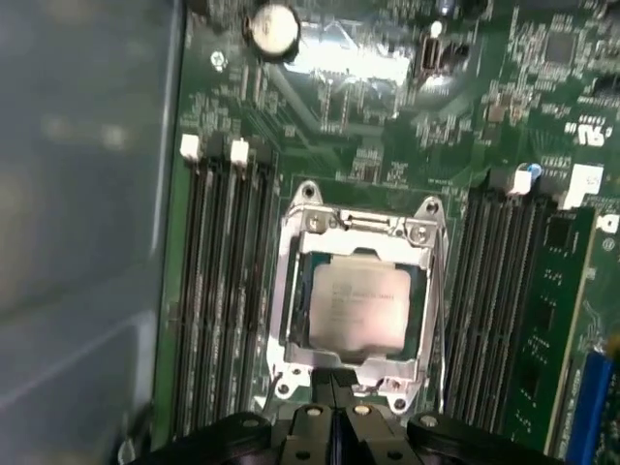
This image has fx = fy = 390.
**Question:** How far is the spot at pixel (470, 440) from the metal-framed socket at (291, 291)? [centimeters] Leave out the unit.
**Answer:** 9.9

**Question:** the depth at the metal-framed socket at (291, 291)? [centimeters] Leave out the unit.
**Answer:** 17.9

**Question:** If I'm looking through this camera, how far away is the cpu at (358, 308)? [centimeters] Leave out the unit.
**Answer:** 17.4

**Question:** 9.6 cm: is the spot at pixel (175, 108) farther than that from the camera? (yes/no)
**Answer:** Yes.

